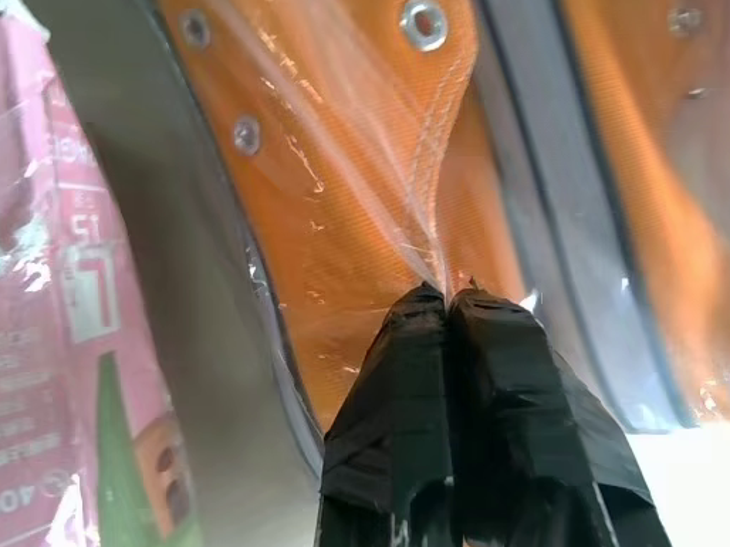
> Is the distance from the camera to the spot at (x=729, y=289) smaller than the distance from the camera to the spot at (x=396, y=252)? (Y/N)
N
> Along the viewing direction, how far away is the spot at (x=392, y=297), in cm? Tell me briefly.
I'd estimate 10.4 cm.
> Calculate the distance from the spot at (x=392, y=297) to the spot at (x=543, y=222). (in cm) Tell me briefly.
It comes to 4.4 cm.
> What's the depth to the spot at (x=621, y=9), in cm? Tell me briefly.
Around 11.7 cm.
> Need depth of the spot at (x=543, y=222) from the camera. (in cm) Tell me briefly.
Looks like 12.6 cm.
